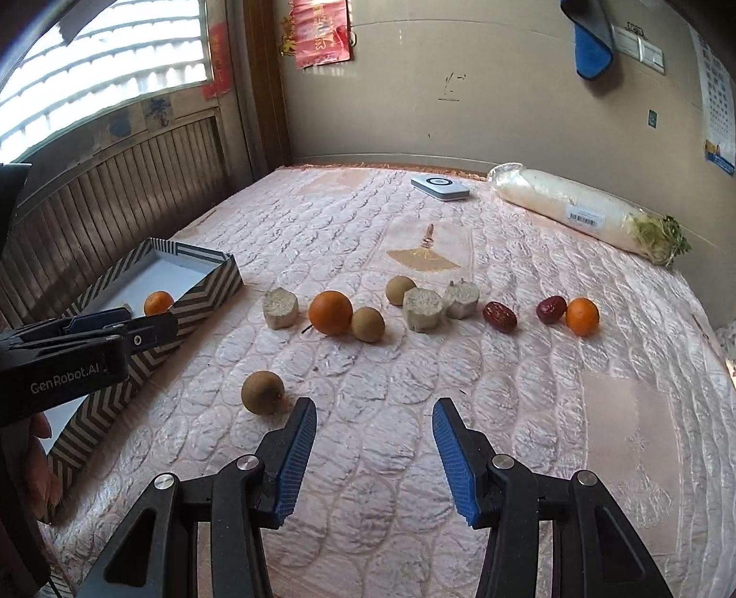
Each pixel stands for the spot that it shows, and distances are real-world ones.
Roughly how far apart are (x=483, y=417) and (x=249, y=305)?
0.214 m

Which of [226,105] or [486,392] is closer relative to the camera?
[486,392]

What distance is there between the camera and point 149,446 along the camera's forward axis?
14.5 centimetres

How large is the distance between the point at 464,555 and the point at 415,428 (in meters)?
0.079

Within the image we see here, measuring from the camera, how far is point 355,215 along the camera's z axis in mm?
383

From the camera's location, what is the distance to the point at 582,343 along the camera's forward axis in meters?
0.192

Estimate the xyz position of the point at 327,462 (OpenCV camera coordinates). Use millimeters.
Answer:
(-23, 89, 143)

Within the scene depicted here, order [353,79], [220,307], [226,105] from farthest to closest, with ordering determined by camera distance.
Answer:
[353,79]
[226,105]
[220,307]

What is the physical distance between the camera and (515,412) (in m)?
0.157

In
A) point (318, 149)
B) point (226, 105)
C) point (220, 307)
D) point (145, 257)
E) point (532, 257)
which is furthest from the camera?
point (318, 149)

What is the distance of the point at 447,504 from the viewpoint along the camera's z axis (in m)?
0.118

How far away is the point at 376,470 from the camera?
138mm

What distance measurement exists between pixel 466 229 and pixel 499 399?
23.5cm

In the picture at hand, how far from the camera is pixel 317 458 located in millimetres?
145

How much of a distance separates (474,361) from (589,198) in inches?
12.54

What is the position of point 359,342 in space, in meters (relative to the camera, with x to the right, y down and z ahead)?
(-0.006, 0.031, 0.212)

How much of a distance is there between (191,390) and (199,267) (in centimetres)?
17.2

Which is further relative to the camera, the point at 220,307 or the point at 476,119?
the point at 476,119

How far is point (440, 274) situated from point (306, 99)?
2.436 feet

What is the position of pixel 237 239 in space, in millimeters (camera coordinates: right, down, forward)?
(-175, -83, 366)

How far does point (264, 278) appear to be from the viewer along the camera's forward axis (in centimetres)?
28.3

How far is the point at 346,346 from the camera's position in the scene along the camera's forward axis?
21.0 centimetres

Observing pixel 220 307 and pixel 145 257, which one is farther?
pixel 145 257
